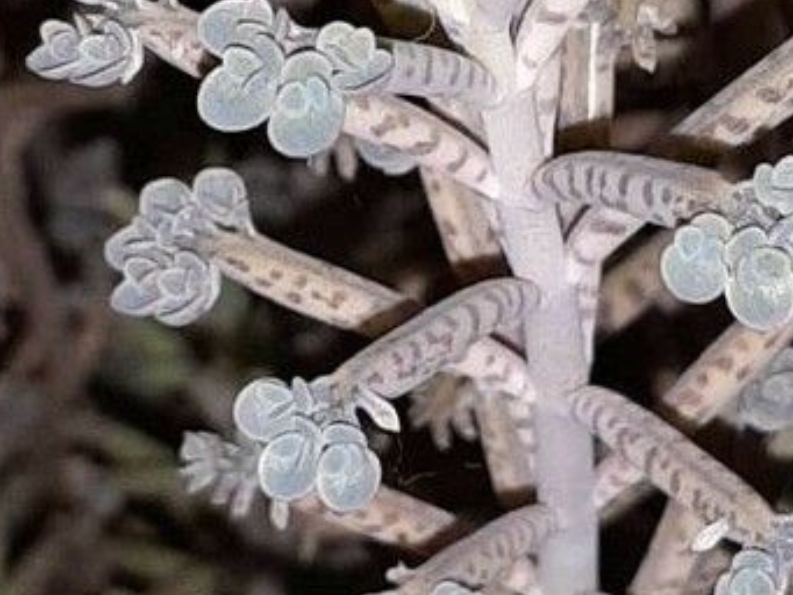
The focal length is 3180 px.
Looking at the rosette of small leaves at (284, 75), how wide is it?
(A) 15 mm (B) 127 mm (C) 62 mm (D) 30 mm

A

Depth to the kalanchoe delagoensis plant at (487, 63), please.
(A) 113 mm (B) 292 mm (C) 469 mm (D) 182 mm

B

What's the straight distance from the rosette of small leaves at (284, 75) over to the kalanchoe delagoensis plant at (487, 63)?
(A) 17 mm (B) 33 mm (C) 64 mm

B

